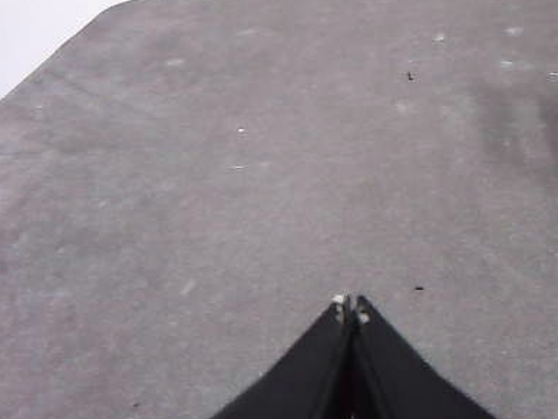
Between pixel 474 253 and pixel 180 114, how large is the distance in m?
0.271

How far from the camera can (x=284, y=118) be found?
47.7cm

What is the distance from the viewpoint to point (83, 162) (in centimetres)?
46.4

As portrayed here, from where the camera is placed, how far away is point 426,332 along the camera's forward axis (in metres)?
0.285

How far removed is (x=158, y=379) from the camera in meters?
0.290

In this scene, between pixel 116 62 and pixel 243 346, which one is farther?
pixel 116 62

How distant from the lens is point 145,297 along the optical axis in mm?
336

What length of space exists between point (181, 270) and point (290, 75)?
0.247m

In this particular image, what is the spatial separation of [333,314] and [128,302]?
9.13 inches

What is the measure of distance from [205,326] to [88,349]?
54 millimetres

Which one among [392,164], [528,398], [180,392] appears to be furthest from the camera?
[392,164]

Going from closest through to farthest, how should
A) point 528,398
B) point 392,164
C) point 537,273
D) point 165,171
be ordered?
point 528,398, point 537,273, point 392,164, point 165,171

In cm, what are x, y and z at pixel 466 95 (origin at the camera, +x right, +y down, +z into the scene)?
(13.8, -8.4, 46.5)

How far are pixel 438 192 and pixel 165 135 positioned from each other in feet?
0.693

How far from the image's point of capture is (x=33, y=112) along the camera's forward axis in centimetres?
54.8

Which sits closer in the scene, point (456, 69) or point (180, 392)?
point (180, 392)

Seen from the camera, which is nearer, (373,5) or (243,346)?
(243,346)

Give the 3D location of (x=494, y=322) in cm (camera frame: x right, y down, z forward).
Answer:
(9.5, 5.0, 28.3)

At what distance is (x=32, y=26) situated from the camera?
81.9 centimetres

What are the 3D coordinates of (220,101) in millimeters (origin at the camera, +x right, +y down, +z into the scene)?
(-46, -85, 517)

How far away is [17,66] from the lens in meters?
0.843

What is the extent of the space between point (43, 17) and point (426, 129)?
56.5 centimetres

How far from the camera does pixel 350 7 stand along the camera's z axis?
26.07 inches
